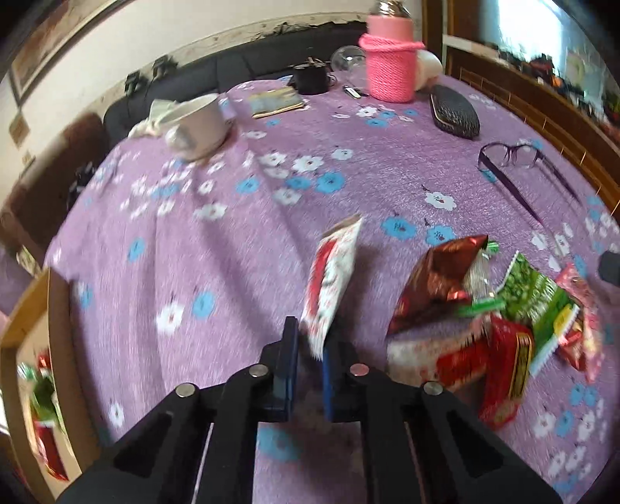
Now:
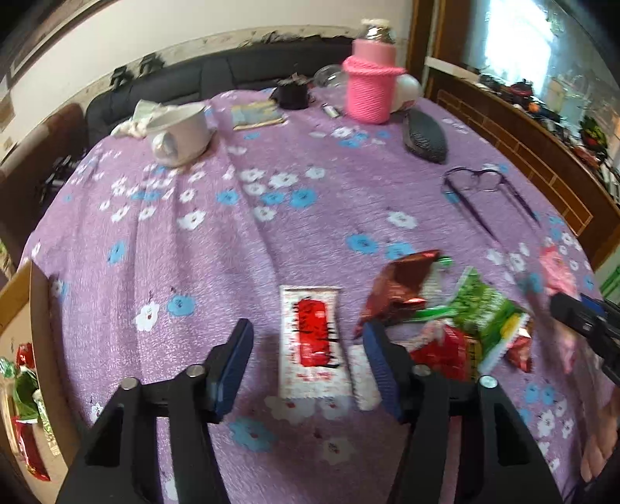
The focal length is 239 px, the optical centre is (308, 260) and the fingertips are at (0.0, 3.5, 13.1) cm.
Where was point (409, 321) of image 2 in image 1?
[453, 316]
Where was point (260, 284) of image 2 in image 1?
[286, 278]
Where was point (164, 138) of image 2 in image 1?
[178, 131]
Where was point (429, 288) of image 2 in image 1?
[475, 277]
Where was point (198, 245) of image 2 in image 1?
[219, 240]
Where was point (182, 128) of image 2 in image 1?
[196, 120]
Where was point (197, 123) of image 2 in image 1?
[212, 113]
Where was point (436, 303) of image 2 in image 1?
[483, 294]
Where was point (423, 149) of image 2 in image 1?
[454, 125]
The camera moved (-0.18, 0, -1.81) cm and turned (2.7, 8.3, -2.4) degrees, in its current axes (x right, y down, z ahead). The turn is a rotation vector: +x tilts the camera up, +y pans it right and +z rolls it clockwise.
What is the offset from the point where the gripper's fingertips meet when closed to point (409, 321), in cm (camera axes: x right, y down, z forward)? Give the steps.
Same point in image 1: (453, 316)
Lens distortion: too large to triangulate
Estimated depth ≈ 14.7 cm
Right of the camera ≈ 6.8 cm
Down from the camera ≈ 4.2 cm
From the fingertips = (right, down, depth) - fingertips = (6.8, 4.2, 14.7) - (0.0, 3.5, 13.1) = (6.8, 0.7, 1.6) cm
Between the fingers? no
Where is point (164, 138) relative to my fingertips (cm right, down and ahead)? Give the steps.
Same point in image 1: (178, 131)
Lens distortion: too large to triangulate
Estimated depth ≈ 20.5 cm
Right of the camera ≈ -16.1 cm
Down from the camera ≈ -13.6 cm
From the fingertips = (right, down, depth) - fingertips = (-16.1, -13.6, 20.5) - (0.0, 3.5, 13.1) = (-16.1, -17.1, 7.4) cm
Between the fingers? no
